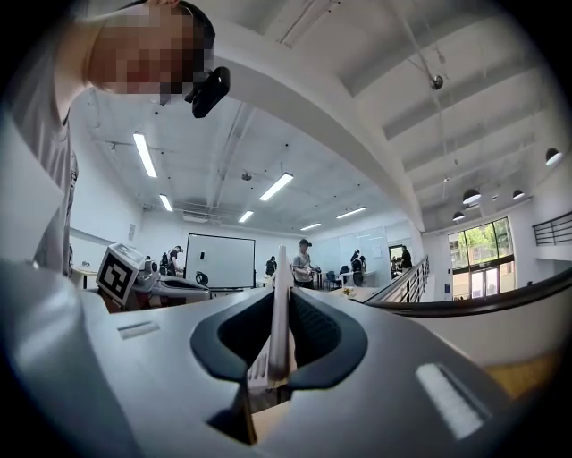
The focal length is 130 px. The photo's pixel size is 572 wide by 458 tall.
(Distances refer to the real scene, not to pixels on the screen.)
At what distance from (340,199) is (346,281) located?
3.432 metres

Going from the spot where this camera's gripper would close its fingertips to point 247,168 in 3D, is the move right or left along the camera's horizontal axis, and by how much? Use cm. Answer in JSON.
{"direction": "left", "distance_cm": 103.5}

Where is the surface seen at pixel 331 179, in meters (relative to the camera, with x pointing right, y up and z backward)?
(1.486, 1.442, -4.098)

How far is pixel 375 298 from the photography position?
785 millimetres

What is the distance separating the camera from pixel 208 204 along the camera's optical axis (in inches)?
186.06

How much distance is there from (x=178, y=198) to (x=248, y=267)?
13.614 feet

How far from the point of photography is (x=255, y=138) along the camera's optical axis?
2.565 m

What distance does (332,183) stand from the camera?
4317mm

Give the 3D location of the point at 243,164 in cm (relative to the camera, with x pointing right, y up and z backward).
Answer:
(-109.0, 157.8, -329.7)

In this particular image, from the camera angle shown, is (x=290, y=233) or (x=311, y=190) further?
(x=290, y=233)

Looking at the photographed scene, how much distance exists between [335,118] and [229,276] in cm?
260.3

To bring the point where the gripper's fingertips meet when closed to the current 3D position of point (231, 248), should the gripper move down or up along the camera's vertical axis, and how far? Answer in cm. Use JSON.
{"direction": "down", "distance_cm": 39.6}

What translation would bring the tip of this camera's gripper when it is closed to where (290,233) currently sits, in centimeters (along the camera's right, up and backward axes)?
(27.2, -41.6, -694.9)

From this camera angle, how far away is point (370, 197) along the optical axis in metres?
4.877

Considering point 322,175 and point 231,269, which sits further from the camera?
point 322,175

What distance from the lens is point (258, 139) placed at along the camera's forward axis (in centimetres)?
262.5

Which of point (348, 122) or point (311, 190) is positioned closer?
point (348, 122)

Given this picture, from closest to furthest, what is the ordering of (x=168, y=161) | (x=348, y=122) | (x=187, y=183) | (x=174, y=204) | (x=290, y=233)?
(x=348, y=122) → (x=168, y=161) → (x=187, y=183) → (x=174, y=204) → (x=290, y=233)

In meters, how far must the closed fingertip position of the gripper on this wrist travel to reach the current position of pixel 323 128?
1.079

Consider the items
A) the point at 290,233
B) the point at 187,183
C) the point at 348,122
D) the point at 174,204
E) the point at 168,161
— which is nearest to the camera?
the point at 348,122

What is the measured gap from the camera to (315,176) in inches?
156.44

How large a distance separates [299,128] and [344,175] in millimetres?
3621

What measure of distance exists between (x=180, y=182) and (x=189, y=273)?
3086 millimetres

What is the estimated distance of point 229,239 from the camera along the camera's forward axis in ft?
7.894

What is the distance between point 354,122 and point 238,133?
218.3 cm

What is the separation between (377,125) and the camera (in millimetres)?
2206

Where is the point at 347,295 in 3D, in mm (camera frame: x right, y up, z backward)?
(839, -965, -1599)
